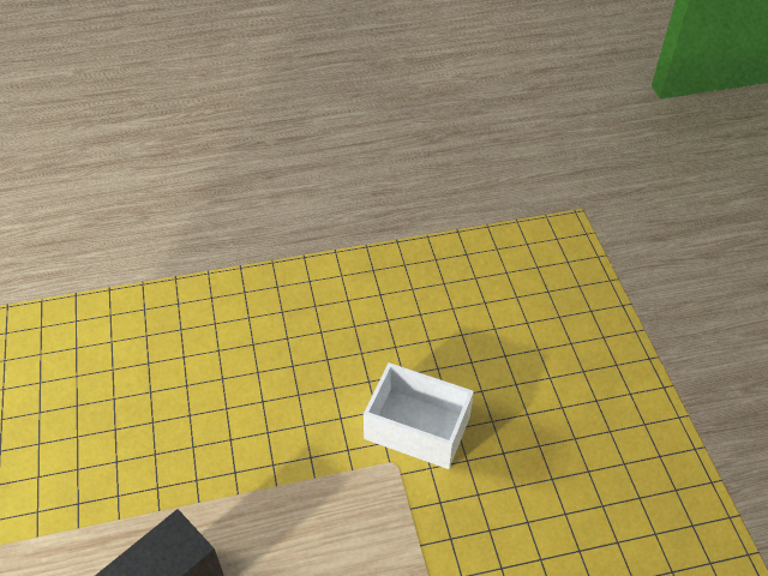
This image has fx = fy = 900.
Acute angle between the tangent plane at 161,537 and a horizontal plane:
0°
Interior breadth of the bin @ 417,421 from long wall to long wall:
0.060 meters
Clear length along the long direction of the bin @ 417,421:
0.086 meters
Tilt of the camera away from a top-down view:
40°
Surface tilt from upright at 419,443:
0°
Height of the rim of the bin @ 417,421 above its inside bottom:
0.045 meters
